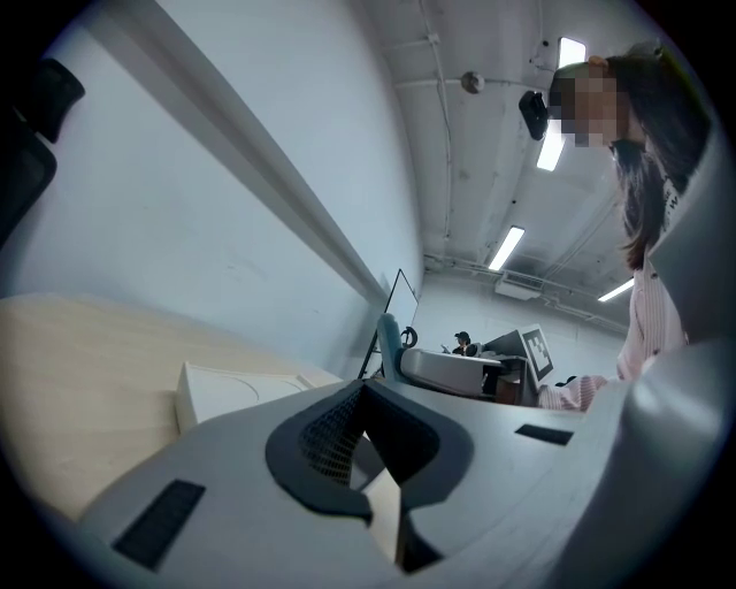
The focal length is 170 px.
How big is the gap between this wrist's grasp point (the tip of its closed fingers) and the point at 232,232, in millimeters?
786

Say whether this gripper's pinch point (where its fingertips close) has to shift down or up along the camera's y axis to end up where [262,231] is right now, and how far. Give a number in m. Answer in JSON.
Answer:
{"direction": "up", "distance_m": 0.330}

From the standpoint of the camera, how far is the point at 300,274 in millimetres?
985

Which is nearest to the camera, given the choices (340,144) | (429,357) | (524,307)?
(429,357)

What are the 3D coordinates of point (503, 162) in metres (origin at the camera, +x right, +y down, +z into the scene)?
(1.688, -1.607, 1.521)

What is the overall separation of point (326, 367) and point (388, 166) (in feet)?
6.098

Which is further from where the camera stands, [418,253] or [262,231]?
[418,253]

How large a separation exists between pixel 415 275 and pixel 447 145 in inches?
88.43

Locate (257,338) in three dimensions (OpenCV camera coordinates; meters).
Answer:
(-0.571, 0.244, 0.796)

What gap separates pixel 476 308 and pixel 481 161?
3005mm

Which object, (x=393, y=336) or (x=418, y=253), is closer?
(x=393, y=336)

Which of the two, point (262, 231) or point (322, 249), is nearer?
point (262, 231)

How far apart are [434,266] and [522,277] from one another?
201.1 centimetres

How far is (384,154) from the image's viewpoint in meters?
1.206

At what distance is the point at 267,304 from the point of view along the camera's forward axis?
2.692 ft

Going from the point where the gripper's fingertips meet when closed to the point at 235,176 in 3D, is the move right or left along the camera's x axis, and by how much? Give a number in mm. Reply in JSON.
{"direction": "left", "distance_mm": 528}

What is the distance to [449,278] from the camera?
405.5 cm

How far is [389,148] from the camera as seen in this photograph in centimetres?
125.0

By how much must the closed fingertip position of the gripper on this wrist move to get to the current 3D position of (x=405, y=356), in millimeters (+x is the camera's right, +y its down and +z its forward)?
(26, 3, 36)

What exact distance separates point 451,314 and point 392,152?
11.187 feet

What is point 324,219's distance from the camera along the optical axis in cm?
90.9

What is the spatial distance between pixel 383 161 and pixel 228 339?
158.8 centimetres

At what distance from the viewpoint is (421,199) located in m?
2.439

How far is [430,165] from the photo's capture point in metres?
1.867

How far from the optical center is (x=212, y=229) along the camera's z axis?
1.657ft

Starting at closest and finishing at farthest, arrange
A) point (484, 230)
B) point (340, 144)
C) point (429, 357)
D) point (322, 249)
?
point (429, 357)
point (340, 144)
point (322, 249)
point (484, 230)

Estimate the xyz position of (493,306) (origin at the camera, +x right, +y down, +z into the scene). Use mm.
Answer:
(2924, 342, 3481)
